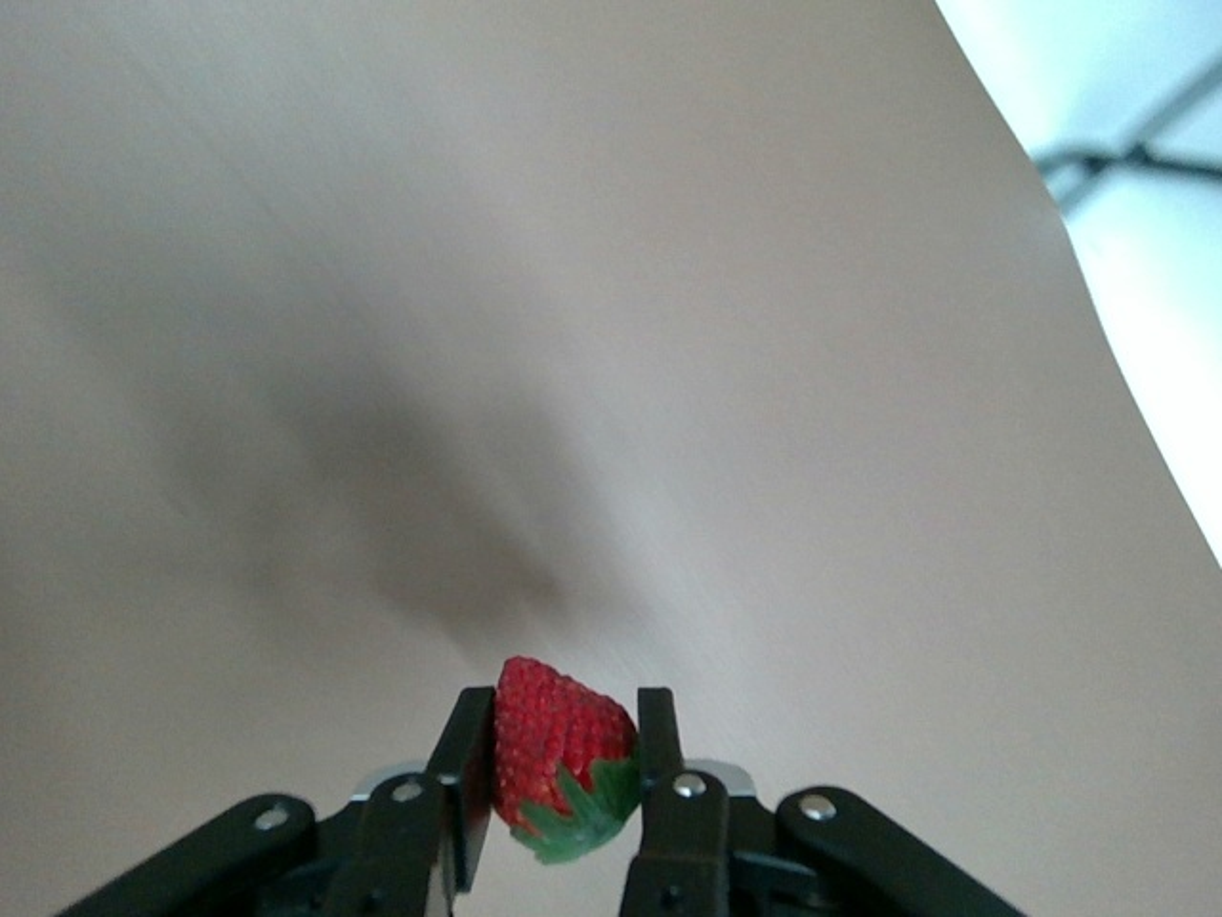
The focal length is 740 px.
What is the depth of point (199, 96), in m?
0.20
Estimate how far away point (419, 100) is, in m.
0.21
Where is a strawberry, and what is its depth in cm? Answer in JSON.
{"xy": [566, 793], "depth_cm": 13.2}
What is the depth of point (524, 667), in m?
0.15
